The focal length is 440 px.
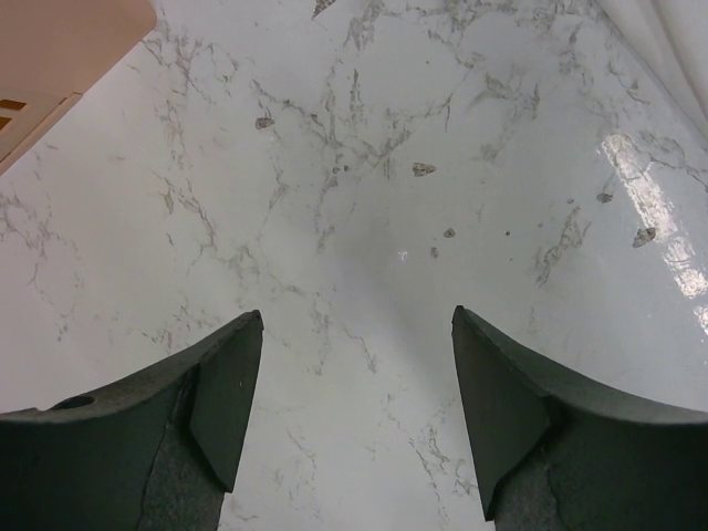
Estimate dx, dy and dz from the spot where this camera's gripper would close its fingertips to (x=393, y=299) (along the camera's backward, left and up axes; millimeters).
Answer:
(-77, -19, 2)

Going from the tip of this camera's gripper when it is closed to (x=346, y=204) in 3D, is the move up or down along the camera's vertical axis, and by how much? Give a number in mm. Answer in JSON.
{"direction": "up", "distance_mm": 51}

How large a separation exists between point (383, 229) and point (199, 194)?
4.11 inches

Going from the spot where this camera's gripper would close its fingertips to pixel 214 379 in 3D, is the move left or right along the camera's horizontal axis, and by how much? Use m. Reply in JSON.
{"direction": "left", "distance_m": 0.032}

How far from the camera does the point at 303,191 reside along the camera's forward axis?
0.226 metres

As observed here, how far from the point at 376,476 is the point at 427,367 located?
7.5 centimetres

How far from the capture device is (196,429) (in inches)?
3.55

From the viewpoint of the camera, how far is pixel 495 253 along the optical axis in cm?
21.0

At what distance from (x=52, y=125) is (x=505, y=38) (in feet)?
0.828

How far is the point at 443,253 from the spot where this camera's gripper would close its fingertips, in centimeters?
8.3

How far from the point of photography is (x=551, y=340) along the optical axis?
21.2cm

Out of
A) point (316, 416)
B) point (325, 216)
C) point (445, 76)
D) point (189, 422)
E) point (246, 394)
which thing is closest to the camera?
point (189, 422)

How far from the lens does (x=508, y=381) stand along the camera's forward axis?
0.305ft

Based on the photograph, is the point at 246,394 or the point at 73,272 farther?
the point at 73,272

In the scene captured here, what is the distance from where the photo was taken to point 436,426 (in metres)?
0.234

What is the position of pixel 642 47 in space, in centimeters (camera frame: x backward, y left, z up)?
(-18.0, -11.8, 9.3)

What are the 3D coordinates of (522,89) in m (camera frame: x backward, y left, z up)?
(-0.193, -0.073, 0.080)

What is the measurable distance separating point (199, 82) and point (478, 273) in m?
0.175

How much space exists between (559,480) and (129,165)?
258 mm

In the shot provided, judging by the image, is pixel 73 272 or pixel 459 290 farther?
pixel 73 272

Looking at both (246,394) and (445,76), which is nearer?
(246,394)

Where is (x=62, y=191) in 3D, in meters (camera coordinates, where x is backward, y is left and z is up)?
(-0.260, 0.180, 0.046)

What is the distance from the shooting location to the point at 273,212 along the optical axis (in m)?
0.232

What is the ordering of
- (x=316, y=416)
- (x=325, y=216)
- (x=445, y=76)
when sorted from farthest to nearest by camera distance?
(x=316, y=416) > (x=325, y=216) > (x=445, y=76)

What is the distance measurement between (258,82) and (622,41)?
6.59 inches

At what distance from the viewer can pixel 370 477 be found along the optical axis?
0.250 meters

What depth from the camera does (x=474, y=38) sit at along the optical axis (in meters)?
0.194
